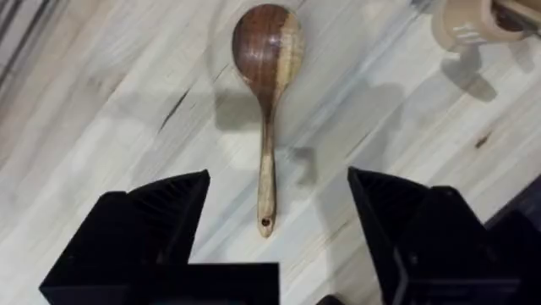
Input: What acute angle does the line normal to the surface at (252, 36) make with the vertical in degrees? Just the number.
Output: 6
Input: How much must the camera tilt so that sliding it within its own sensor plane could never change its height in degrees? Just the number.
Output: 15
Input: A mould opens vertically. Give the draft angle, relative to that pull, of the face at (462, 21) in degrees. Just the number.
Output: 3
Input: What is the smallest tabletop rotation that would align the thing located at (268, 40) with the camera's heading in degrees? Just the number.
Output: 5
